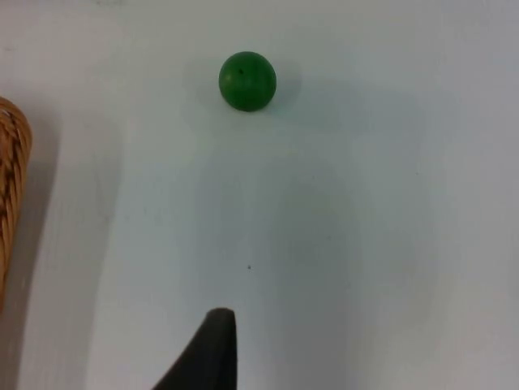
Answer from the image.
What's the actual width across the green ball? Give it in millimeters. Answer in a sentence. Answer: Width-wise, the green ball comes in at 43 mm.
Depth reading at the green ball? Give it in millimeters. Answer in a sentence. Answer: From the lens, the green ball is about 363 mm away.
